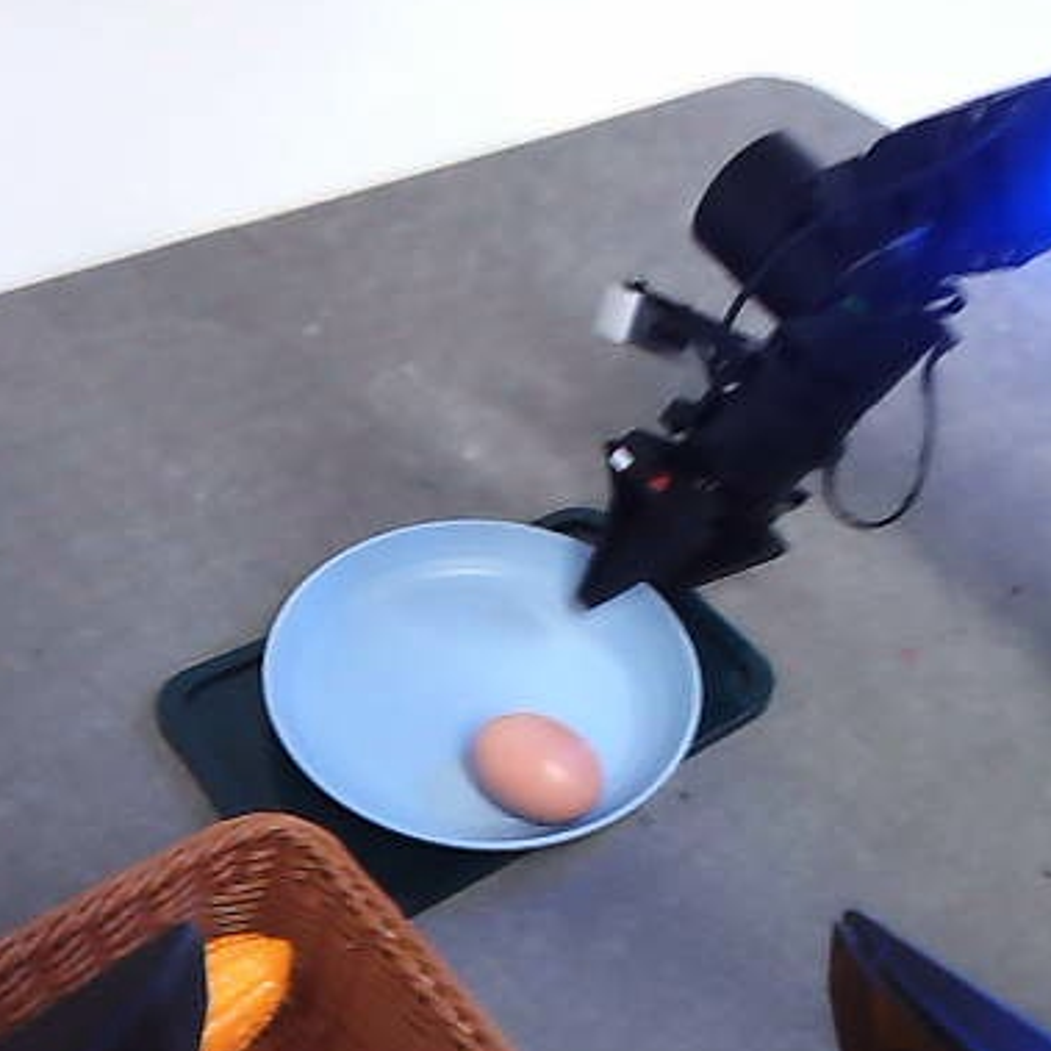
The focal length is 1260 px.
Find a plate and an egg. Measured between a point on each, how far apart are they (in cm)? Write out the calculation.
Plate: at (436, 628), depth ≈ 64.5 cm
Egg: at (536, 766), depth ≈ 55.2 cm
Offset across the image ≈ 8.1 cm
Depth offset = 64.5 - 55.2 = 9.3 cm
Straight-line distance = √(offset across the image² + depth offset²) = √(8.1² + 9.3²) = 12.3 cm
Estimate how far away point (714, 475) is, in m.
0.579
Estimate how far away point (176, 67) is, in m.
0.792
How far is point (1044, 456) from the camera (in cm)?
81.5
